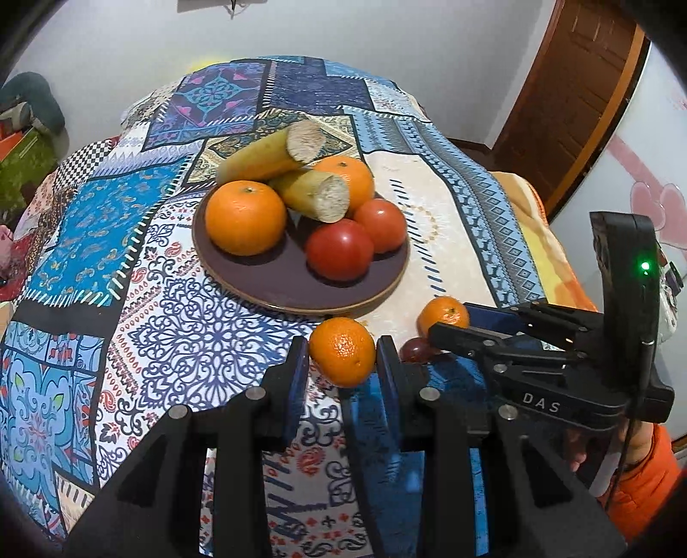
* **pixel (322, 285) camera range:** 201 mm
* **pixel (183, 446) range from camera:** 49 mm
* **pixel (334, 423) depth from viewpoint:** 135 mm
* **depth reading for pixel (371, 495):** 109 mm
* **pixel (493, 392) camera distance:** 107 mm
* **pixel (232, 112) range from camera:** 356 mm
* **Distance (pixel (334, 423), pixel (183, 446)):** 101 mm
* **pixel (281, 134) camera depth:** 165 mm
